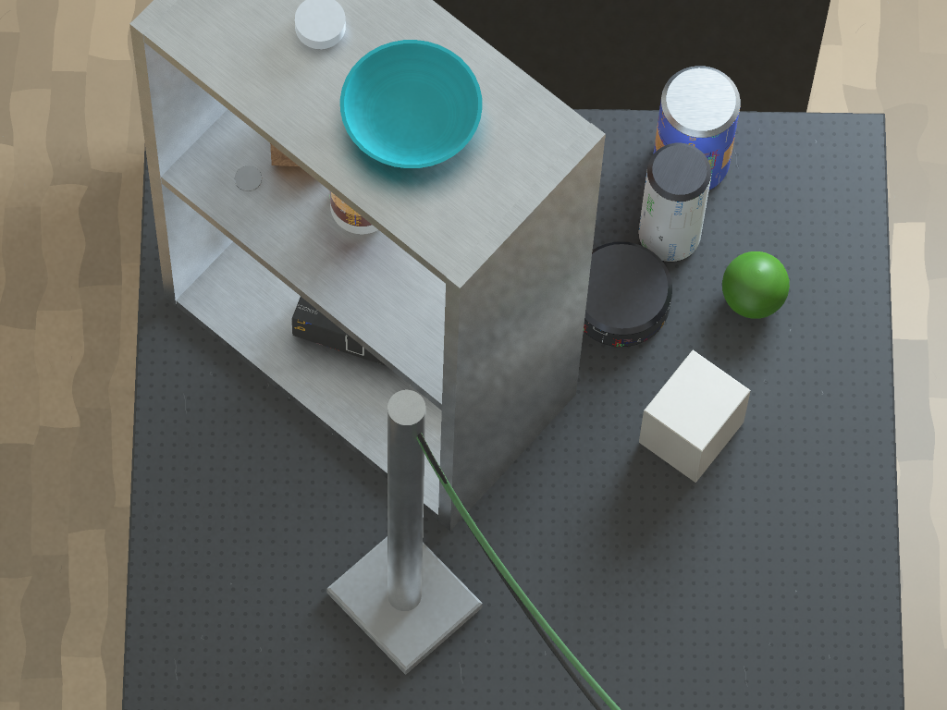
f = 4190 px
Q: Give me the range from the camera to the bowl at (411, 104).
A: 10.0 feet
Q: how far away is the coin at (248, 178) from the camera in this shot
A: 10.8 feet
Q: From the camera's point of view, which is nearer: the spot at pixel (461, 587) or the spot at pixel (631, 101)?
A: the spot at pixel (461, 587)
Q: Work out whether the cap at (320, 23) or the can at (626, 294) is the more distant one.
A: the can
